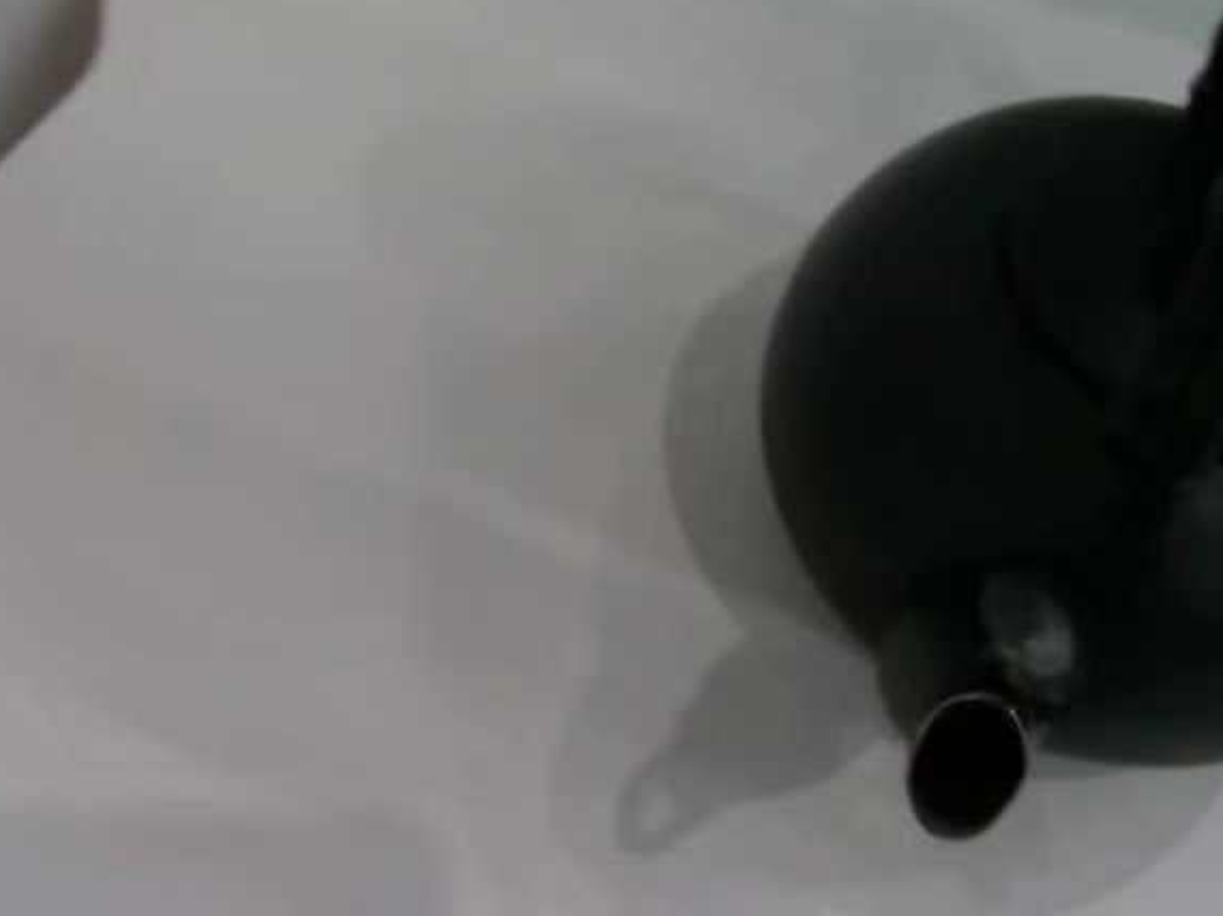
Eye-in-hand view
* **the spout distance to camera (cm):** 18
